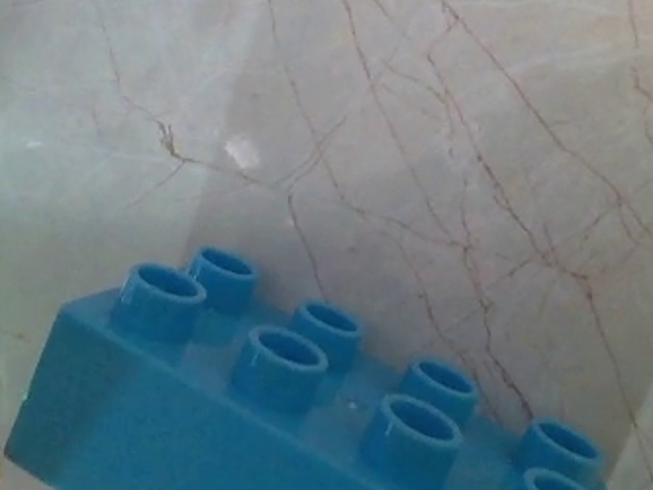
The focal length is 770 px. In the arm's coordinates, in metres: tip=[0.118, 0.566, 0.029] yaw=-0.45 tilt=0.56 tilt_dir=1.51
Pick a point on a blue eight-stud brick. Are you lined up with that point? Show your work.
Blue eight-stud brick: pixel (318, 465)
Where the gripper would land: (360, 434)
Error right in the picture ~ 0.000 m
Error up in the picture ~ 0.002 m
Picture right, in the arm's axes = (cos(yaw), sin(yaw)) = (cos(-0.45), sin(-0.45)) = (0.900, -0.435)
Picture up, in the arm's axes = (-sin(yaw), cos(yaw)) = (0.435, 0.900)
Move = error right * picture right + error up * picture up = 0.000 * (0.900, -0.435) + 0.002 * (0.435, 0.900) = (0.001, 0.002) m
Target = tip + move = (0.118, 0.566) + (0.001, 0.002) = (0.119, 0.568) m
Length of the move = sqrt(0.001**2 + 0.002**2) = 0.002 m
Lined up (within 0.02 m)? 0.002 < 0.02, so yes
